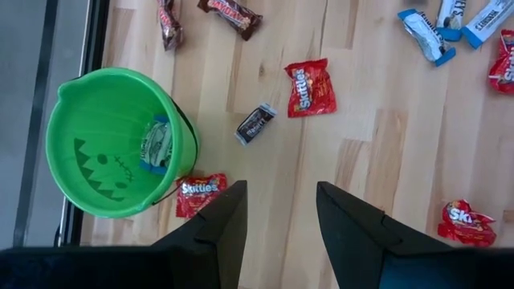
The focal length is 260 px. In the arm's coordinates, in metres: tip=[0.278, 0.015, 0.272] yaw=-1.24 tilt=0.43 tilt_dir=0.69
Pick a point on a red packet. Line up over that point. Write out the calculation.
Red packet: pixel (198, 191)
Spot straight below the gripper: (297, 169)
Error right in the picture ≈ -0.149 m
Error up in the picture ≈ -0.033 m
Picture right, in the arm's axes = (cos(yaw), sin(yaw)) = (cos(-1.24), sin(-1.24)) = (0.325, -0.946)
Picture up, in the arm's axes = (-sin(yaw), cos(yaw)) = (0.946, 0.325)
Move = error right × picture right + error up × picture up = -0.149 × (0.325, -0.946) + (-0.033) × (0.946, 0.325) = (-0.080, 0.130) m
Target = tip + move = (0.278, 0.015) + (-0.080, 0.130) = (0.198, 0.145) m
Distance to move = √((-0.080)² + 0.130²) = 0.153 m
Already lined up (within 0.02 m)? 0.153 ≥ 0.02, so no
